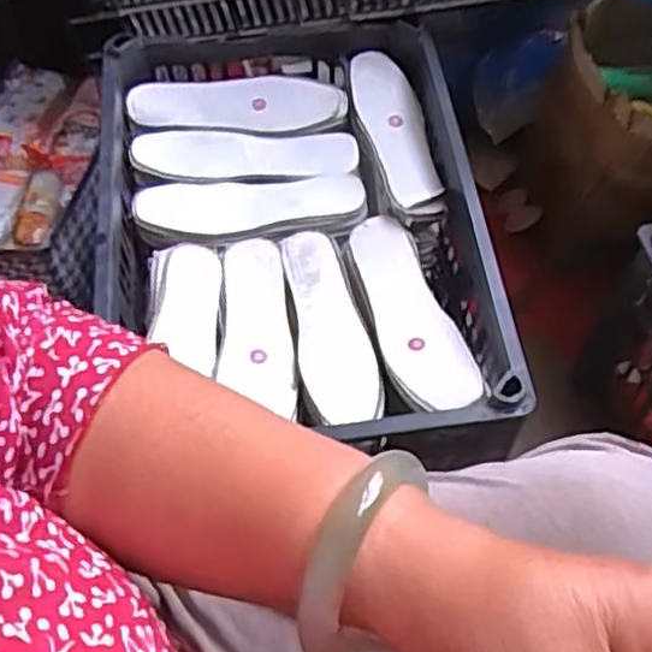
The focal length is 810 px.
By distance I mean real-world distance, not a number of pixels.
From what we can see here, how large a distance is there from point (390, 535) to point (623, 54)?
0.914m

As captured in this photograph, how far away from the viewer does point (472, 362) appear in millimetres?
720

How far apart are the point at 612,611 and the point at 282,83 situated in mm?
776

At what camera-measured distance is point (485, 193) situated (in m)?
1.094

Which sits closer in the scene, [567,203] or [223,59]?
[223,59]

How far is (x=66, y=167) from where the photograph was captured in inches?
42.05

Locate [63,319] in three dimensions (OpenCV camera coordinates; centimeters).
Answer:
(-10.9, -0.3, 33.8)

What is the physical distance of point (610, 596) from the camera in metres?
0.222

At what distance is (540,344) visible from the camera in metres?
1.003

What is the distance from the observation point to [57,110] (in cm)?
114.6

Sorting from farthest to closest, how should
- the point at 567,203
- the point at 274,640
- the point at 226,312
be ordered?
the point at 567,203, the point at 226,312, the point at 274,640

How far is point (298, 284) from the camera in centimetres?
78.2

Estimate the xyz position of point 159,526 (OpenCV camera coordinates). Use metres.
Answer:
(-0.060, 0.072, 0.293)

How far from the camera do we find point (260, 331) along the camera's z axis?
0.767 metres

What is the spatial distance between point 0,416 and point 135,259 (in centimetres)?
53.1

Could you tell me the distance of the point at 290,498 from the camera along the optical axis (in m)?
0.263

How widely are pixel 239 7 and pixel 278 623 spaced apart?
2.410 feet

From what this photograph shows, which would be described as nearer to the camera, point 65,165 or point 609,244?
point 609,244

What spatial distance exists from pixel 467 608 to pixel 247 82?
2.509 feet

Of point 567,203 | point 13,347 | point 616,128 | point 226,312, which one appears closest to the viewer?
point 13,347

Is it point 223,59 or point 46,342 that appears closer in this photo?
point 46,342

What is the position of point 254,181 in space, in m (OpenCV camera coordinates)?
(-0.075, -0.151, 0.847)

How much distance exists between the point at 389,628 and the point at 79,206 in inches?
29.01
